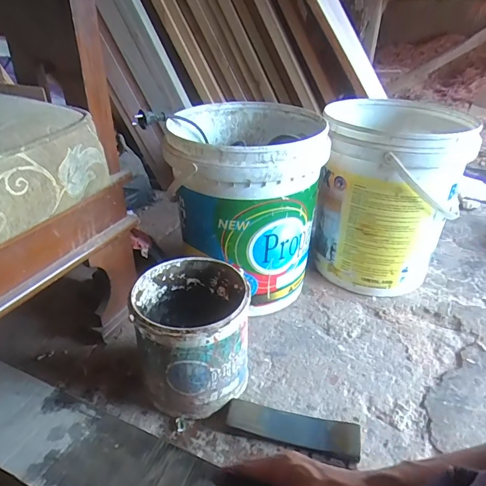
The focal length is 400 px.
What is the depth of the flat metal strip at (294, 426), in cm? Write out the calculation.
Opposite edges: (226, 417), (361, 445)
Actual span ≈ 20.9 cm
Apparent span = sqrt((361 - 226)^2 + (445 - 417)^2) = 138 px
Distance = focal length * actual span / apparent span = 400 * 20.9 / 138 = 60.6 cm
